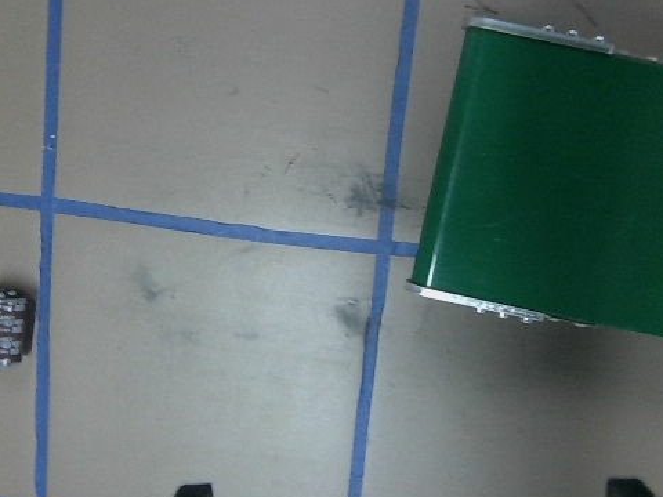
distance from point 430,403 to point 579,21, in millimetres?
~280 mm
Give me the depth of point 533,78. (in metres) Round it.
~0.36 m
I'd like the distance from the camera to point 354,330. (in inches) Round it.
~18 in
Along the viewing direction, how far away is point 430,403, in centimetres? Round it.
~46 cm
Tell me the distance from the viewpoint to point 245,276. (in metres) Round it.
~0.46 m
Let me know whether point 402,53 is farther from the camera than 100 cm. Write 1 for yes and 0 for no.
0
